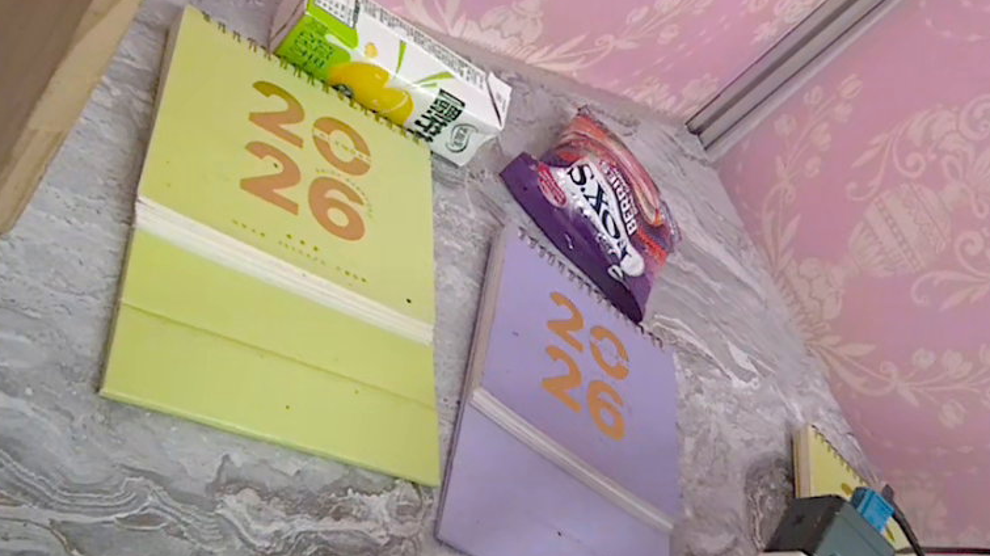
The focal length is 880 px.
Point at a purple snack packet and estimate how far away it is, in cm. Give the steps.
Position in the image: (585, 190)
Endpoints: (546, 150), (658, 270)
Apparent size = √((658 − 546)² + (270 − 150)²) = 164 px
Actual size ≈ 11.3 cm
Depth = focal length × actual size / apparent size = 880 × 11.3 / 164 = 60.6 cm
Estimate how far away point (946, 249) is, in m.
0.83
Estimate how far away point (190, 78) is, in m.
0.42
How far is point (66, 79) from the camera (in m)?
0.28
